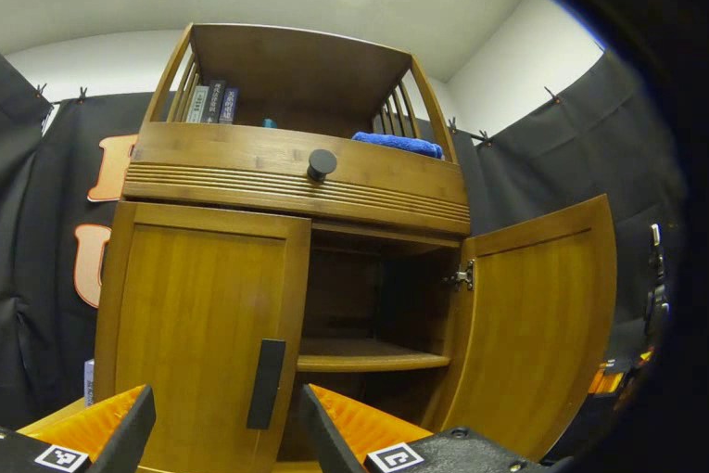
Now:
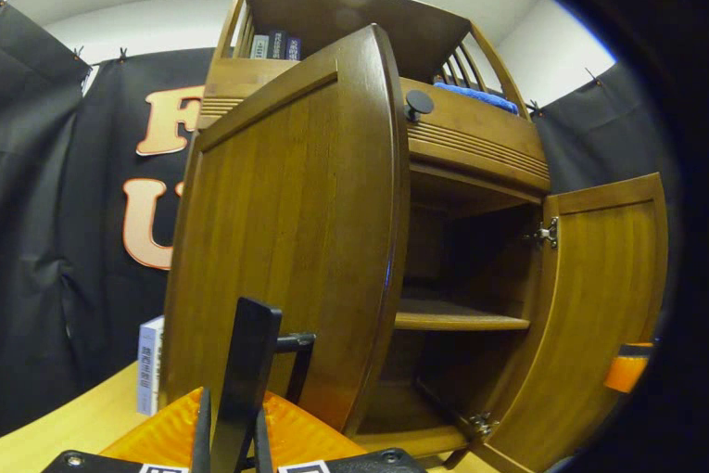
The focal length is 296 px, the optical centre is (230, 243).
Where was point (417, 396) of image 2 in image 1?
hidden
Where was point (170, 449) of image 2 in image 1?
on the gripper
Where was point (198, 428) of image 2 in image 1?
on the gripper
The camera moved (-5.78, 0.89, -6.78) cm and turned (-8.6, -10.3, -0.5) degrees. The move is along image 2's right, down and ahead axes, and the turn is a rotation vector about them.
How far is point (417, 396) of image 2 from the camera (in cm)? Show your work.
Match in image 1: hidden, so can't triangulate
Estimated depth ≈ 52.8 cm
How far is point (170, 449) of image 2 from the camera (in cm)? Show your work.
Match in image 1: it moves with the camera, so can't triangulate
Estimated depth ≈ 7.8 cm
